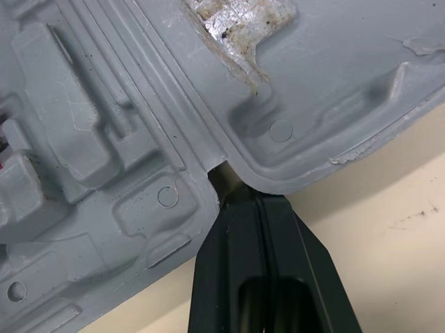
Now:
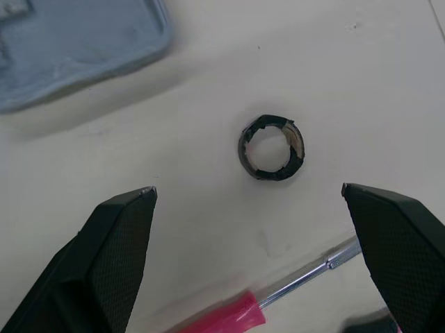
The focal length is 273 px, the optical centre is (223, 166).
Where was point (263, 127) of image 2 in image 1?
out of view
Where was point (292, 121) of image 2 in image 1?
out of view
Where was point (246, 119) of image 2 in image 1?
out of view
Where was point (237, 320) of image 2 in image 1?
out of view
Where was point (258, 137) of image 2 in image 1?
out of view
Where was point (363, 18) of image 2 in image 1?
out of view
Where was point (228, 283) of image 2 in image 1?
out of view
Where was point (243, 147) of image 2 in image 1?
out of view
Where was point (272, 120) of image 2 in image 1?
out of view
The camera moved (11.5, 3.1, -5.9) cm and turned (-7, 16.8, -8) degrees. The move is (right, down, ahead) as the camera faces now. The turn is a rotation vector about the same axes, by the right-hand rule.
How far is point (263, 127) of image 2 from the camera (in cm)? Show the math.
In image 1: out of view, so can't triangulate
Estimated depth ≈ 18.3 cm
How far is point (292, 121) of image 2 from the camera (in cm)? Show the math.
In image 1: out of view, so can't triangulate
Estimated depth ≈ 18.4 cm
